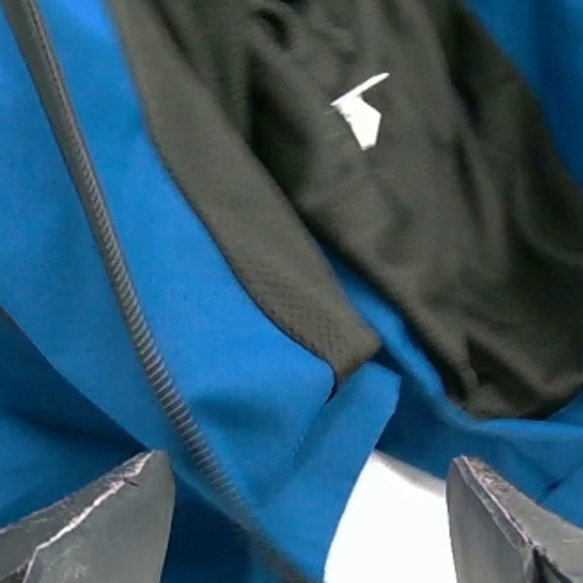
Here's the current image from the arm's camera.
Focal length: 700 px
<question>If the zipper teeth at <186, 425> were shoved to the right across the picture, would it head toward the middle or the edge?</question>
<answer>The middle</answer>
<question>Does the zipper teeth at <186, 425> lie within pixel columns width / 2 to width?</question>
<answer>No</answer>
